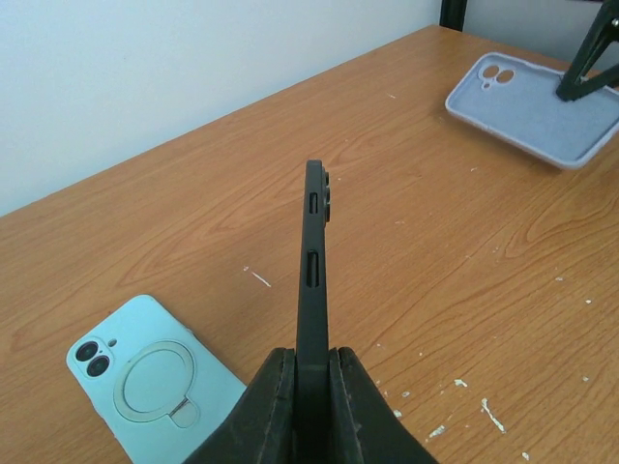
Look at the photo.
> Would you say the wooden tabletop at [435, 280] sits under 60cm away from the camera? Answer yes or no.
Yes.
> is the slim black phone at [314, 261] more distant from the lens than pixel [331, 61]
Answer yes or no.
No.
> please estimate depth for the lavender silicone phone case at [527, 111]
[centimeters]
36.0
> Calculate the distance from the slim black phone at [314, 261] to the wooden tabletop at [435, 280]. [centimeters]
21.1
